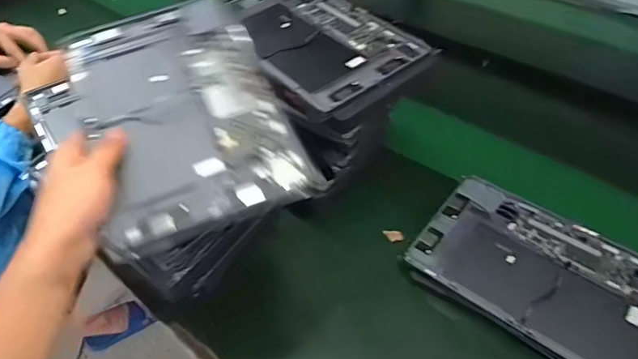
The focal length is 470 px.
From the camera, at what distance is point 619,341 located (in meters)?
0.498

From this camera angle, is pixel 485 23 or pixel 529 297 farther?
pixel 485 23

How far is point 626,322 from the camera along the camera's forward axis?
20.10 inches

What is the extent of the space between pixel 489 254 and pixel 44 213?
0.458 metres

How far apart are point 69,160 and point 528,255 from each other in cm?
48.2

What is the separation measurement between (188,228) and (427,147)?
471 millimetres

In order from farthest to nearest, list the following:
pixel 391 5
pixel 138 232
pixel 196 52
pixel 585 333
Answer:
pixel 391 5, pixel 585 333, pixel 196 52, pixel 138 232

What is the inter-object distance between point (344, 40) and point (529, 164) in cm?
31.3

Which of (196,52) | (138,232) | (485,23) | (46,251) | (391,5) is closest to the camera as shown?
(46,251)

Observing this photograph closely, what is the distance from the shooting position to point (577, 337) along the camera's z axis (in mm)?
500

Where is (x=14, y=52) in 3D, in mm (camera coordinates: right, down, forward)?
(-539, -227, 750)

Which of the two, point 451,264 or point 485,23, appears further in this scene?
point 485,23

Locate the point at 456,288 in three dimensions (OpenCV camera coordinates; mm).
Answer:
(138, 113, 524)

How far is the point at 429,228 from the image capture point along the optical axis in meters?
0.580

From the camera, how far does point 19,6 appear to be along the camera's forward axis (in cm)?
95.7

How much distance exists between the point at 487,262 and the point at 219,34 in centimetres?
37.8

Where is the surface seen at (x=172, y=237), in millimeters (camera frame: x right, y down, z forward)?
(-114, 45, 347)

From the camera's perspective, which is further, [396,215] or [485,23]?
[485,23]

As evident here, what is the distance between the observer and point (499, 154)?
71.0 centimetres

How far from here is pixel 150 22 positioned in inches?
18.41

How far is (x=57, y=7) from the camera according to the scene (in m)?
0.970

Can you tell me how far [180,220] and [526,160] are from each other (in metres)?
0.518

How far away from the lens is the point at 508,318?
50.4 centimetres
